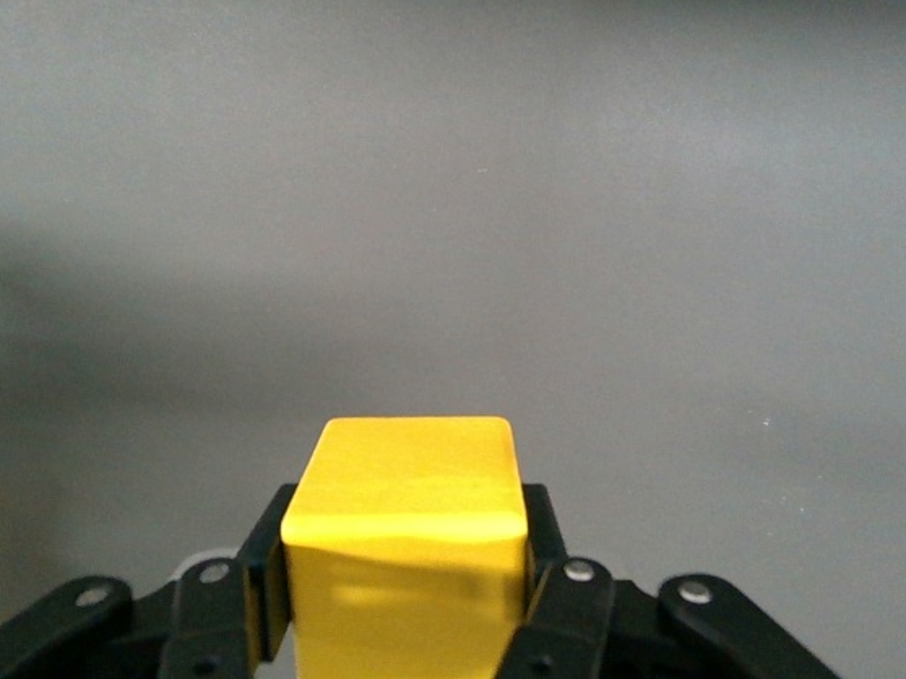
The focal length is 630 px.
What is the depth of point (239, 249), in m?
0.516
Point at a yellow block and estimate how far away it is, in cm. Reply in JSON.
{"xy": [406, 518], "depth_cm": 12.0}
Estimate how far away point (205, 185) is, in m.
0.506
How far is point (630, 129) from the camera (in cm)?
47.1
